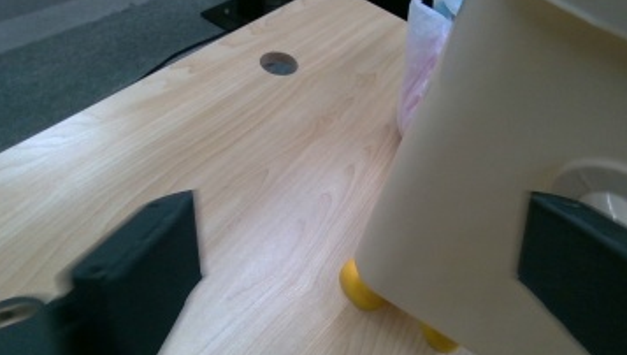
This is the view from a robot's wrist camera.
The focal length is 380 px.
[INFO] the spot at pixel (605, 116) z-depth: 0.107 m
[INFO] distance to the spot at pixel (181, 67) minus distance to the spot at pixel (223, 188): 0.098 m
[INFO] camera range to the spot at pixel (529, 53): 0.109 m
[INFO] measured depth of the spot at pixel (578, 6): 0.094 m
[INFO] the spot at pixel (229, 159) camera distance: 0.386 m
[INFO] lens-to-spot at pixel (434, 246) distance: 0.186 m
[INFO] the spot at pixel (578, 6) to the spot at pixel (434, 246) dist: 0.121 m
